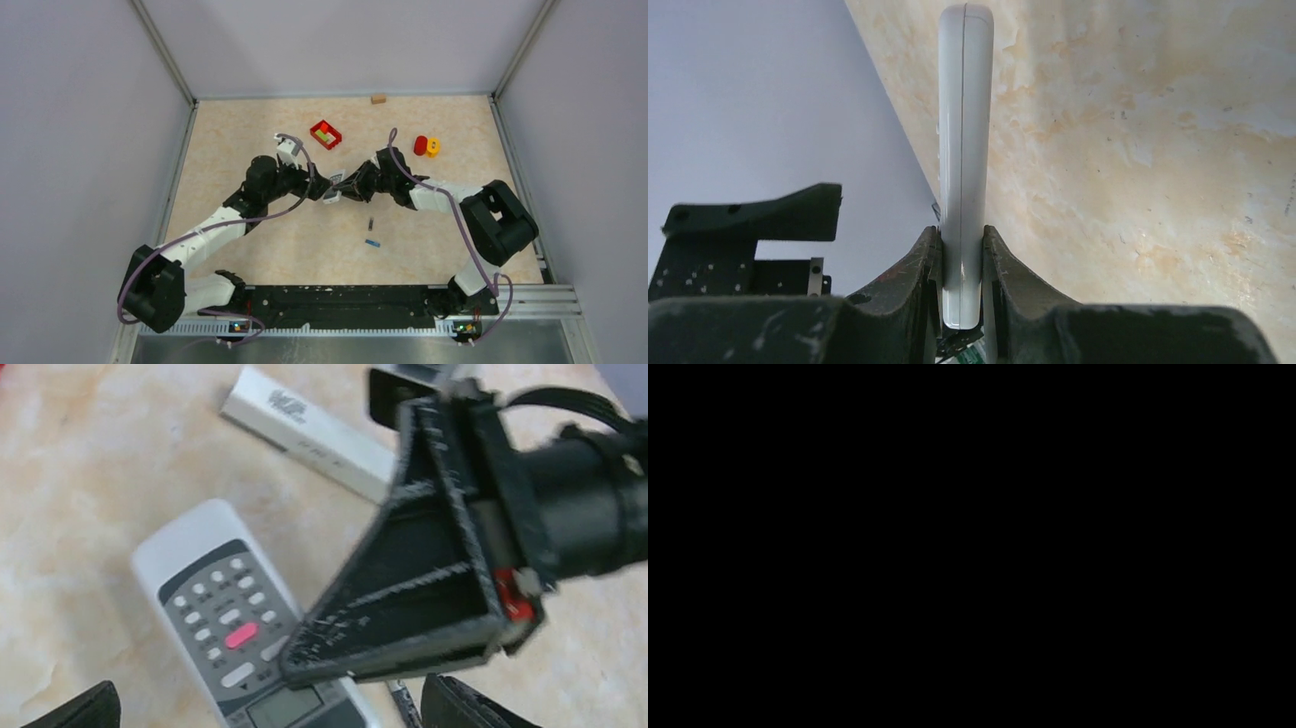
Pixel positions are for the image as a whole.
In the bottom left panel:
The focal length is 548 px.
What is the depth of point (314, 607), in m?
0.212
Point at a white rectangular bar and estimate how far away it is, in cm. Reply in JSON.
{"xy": [307, 425], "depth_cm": 36.2}
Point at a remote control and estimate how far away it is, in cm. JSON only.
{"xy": [232, 613], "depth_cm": 22.5}
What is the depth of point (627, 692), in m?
0.451
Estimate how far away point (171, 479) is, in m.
0.336
